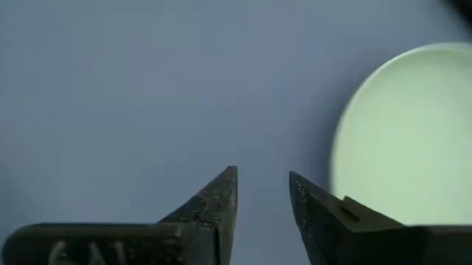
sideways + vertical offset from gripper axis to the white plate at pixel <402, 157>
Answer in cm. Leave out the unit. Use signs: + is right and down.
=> (13.3, 3.5)
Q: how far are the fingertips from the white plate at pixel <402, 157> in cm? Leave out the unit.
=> 16.4
